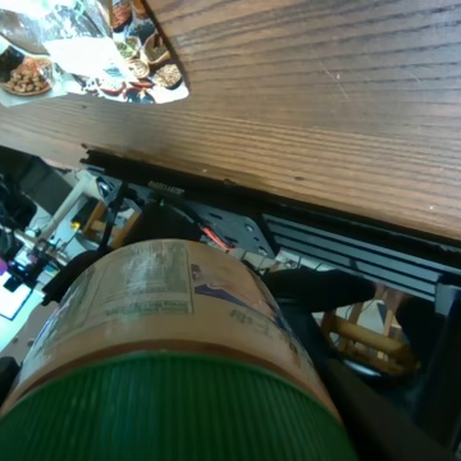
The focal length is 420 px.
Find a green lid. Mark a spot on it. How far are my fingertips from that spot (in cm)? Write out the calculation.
Where the fingertips would meet: at (179, 381), depth ~ 9.5 cm
Green lid: at (151, 405), depth ~ 5.6 cm
Ahead = object depth - fingertip depth = 5.6 - 9.5 = -3.9 cm
Right of the fingertips ~ -0.4 cm
Down from the fingertips ~ -1.1 cm
Straight-line distance = sqrt(ahead**2 + right**2 + down**2) = sqrt((-3.9)**2 + (-0.4)**2 + (-1.1)**2) = 4.1 cm
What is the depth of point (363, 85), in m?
0.190
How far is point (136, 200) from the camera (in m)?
0.412
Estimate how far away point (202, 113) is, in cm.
28.5
